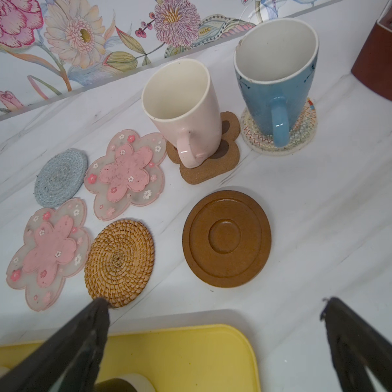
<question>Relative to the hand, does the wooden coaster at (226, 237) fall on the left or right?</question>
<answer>right</answer>
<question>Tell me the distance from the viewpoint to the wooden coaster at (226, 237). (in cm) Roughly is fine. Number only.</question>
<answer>27</answer>
